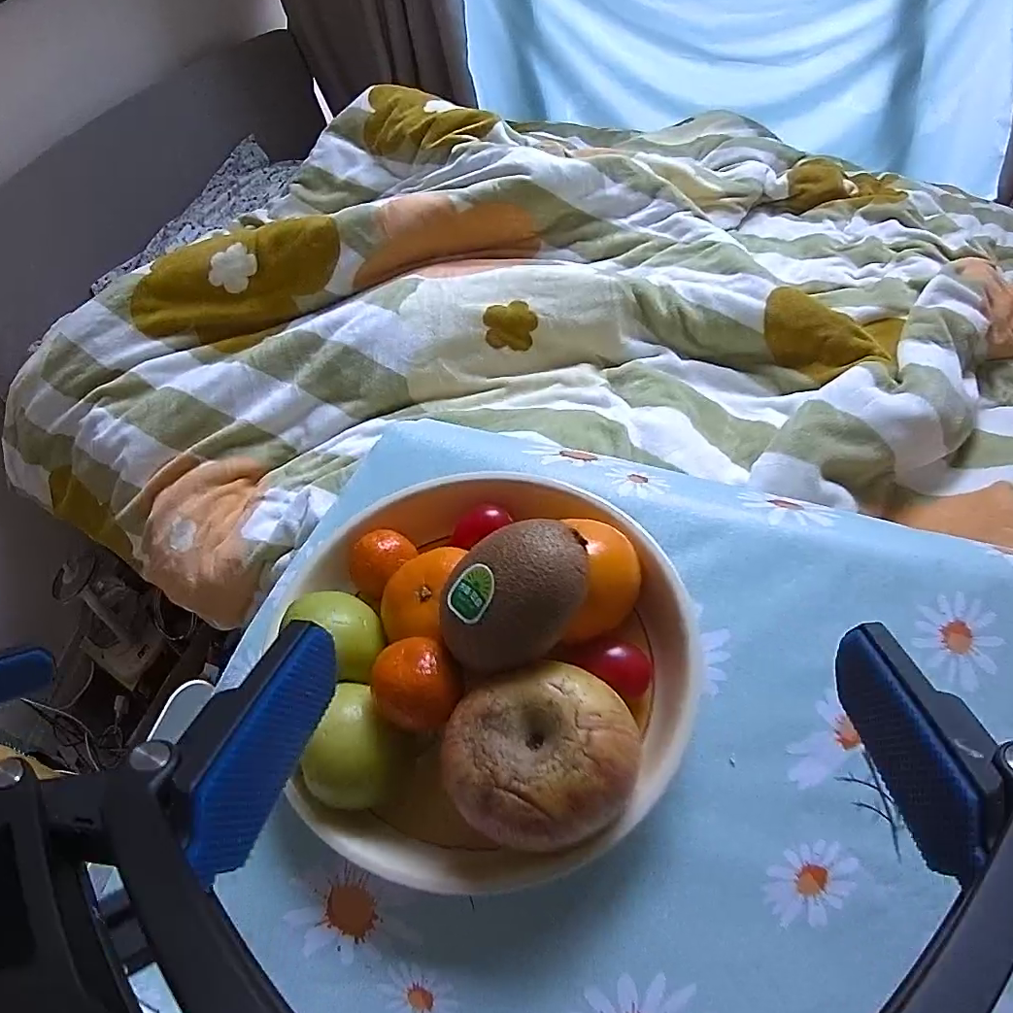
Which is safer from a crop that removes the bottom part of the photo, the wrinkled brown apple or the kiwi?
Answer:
the kiwi
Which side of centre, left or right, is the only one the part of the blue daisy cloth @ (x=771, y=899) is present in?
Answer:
right
